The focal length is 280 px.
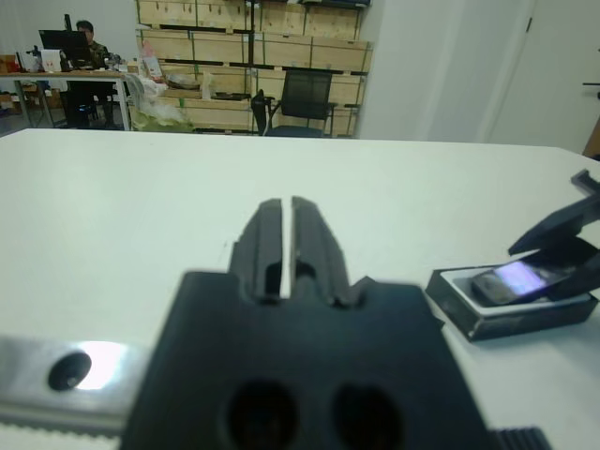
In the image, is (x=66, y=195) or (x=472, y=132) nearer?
(x=66, y=195)

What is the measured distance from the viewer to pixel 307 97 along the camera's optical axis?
2.32m

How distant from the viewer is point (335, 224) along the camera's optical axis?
304 mm

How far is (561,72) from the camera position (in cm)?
182.6

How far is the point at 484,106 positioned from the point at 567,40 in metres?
0.69

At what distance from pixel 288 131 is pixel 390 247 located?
7.066 feet

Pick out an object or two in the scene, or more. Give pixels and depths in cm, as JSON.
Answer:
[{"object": "box", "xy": [511, 304], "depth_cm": 17.8}, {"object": "person", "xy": [95, 52], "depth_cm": 274.2}, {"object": "chair", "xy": [305, 98], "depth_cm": 232.7}]

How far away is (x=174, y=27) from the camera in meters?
2.39

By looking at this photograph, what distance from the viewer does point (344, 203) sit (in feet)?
1.17

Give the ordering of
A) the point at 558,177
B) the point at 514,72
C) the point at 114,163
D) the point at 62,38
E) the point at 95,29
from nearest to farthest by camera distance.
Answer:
the point at 114,163
the point at 558,177
the point at 514,72
the point at 62,38
the point at 95,29

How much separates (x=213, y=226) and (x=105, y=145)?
40.6cm

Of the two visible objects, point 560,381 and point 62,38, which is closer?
point 560,381

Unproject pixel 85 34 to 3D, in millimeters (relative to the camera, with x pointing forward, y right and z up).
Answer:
(2579, -1883, 1831)

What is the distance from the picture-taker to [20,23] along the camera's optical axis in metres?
2.86

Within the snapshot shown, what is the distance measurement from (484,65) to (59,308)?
309.3cm

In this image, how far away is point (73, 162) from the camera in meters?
0.44

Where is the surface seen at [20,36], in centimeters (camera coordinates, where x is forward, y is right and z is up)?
(291.0, -291.7, 210.9)

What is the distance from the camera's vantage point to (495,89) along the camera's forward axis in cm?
233.3
